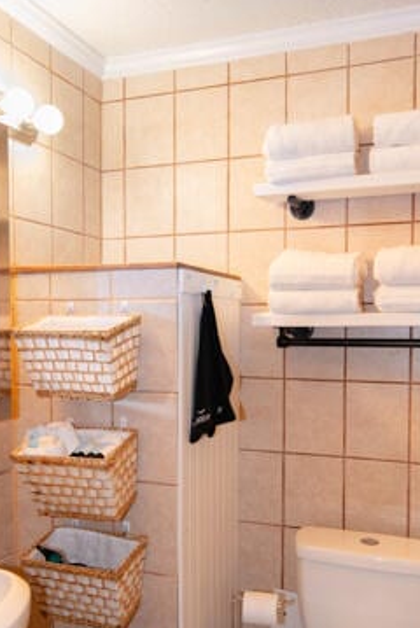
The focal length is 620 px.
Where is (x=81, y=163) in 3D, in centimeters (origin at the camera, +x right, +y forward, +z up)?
(-47, 231, 55)

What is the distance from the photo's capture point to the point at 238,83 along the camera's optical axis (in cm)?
227

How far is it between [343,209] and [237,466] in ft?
3.17

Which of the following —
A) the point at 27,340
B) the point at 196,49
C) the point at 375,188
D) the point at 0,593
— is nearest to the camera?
the point at 0,593

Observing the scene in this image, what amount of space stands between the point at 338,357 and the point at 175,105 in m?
1.10

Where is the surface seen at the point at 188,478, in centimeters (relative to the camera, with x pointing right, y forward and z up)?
(-6, 176, -48)

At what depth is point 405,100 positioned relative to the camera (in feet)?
6.80

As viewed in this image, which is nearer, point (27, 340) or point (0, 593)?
point (0, 593)

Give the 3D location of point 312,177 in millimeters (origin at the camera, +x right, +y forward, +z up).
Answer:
(314, 1945, 416)

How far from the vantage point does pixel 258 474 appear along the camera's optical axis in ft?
7.17

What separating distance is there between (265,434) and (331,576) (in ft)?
1.76

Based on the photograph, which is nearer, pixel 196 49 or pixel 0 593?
pixel 0 593

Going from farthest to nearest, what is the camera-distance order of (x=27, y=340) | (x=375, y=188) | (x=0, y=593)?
1. (x=375, y=188)
2. (x=27, y=340)
3. (x=0, y=593)

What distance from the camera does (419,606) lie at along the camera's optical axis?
1.74 meters

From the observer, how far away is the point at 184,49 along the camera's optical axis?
2310 millimetres

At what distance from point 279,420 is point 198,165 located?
0.97 metres

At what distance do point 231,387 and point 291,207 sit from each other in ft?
2.19

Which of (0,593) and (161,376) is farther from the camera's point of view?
(161,376)

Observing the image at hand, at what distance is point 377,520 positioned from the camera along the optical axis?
2.04m

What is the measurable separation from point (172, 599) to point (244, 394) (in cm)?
76

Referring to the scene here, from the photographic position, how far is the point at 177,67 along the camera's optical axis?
234 centimetres

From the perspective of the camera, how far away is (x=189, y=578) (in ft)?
5.79

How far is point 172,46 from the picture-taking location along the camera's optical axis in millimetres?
2302
